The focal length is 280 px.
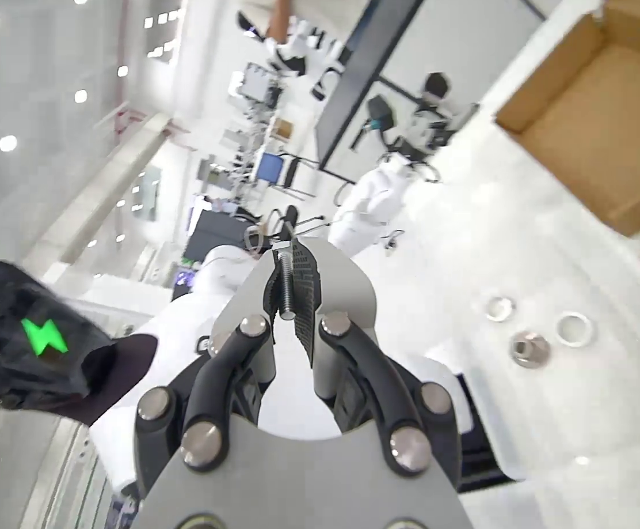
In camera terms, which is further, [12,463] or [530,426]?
[12,463]

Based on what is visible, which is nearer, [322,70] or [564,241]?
[564,241]

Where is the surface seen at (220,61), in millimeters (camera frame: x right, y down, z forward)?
(-1920, -3838, 4961)

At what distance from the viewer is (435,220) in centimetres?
69.6

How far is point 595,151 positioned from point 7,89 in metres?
5.305

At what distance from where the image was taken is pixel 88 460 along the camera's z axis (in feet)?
12.567

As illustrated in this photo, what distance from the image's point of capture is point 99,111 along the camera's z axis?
4.716 metres

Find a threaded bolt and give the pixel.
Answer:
(284, 280)

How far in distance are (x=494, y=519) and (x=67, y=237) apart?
5.866m

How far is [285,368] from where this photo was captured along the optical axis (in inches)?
16.74

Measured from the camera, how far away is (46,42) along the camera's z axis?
10.406 ft

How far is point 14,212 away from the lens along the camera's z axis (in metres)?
3.592

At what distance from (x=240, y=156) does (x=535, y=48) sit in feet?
16.320

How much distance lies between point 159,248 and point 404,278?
5813 mm

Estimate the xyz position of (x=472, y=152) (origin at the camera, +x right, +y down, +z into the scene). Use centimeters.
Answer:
(35.8, -26.6, 65.1)

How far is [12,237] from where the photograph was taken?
12.011 feet

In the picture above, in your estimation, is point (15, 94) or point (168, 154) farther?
point (168, 154)

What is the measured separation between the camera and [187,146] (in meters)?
5.812
